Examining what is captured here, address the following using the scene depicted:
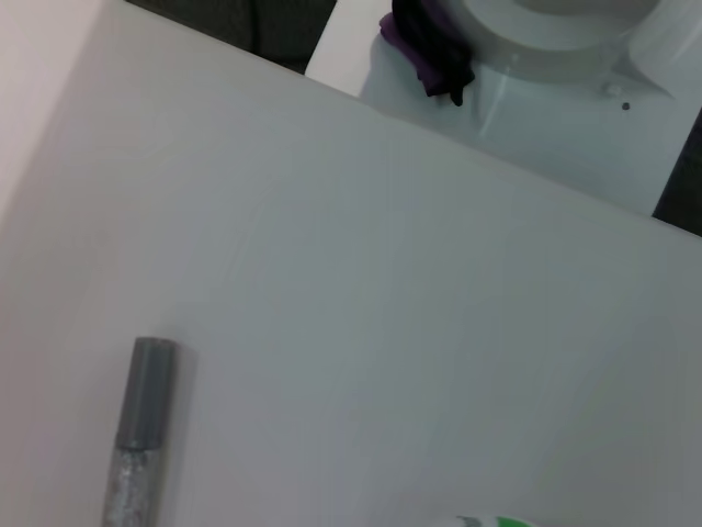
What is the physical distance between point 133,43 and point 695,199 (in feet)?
3.73

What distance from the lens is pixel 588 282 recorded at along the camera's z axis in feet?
0.66

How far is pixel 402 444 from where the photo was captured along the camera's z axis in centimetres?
20.4

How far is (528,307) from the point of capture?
20.2 cm

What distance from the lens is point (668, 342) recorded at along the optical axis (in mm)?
196

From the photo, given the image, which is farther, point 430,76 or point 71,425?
point 430,76

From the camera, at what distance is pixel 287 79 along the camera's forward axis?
0.710ft

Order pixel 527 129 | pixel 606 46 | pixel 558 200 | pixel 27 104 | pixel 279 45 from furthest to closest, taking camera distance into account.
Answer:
pixel 279 45
pixel 527 129
pixel 606 46
pixel 27 104
pixel 558 200

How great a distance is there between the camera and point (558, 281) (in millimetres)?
201

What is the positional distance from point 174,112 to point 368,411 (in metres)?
0.12

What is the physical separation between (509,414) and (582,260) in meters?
0.05

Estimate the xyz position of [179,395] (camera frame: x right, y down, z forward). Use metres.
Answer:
(-0.052, 0.041, 0.214)

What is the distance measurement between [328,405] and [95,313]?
0.269ft

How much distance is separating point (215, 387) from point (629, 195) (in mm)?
605

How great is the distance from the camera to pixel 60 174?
0.737ft

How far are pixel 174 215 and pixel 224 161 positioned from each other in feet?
0.08

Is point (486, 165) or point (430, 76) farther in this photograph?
point (430, 76)

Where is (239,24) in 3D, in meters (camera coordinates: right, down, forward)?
(-0.176, -0.413, 1.147)

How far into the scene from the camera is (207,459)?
212mm

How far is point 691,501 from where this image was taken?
19.3cm

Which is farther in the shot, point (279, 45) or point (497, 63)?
point (279, 45)

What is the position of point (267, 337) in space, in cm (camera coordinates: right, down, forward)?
(-2.4, 2.3, 21.2)

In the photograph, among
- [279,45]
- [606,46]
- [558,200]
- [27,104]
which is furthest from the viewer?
[279,45]
